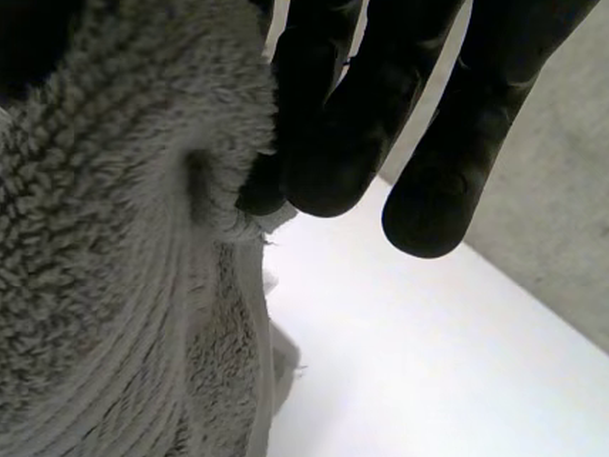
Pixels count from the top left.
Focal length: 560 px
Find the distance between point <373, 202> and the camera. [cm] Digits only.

64

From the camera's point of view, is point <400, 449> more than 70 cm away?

no

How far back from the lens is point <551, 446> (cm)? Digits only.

45

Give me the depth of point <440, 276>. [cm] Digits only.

58

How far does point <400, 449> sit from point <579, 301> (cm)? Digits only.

40

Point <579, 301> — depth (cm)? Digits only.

65

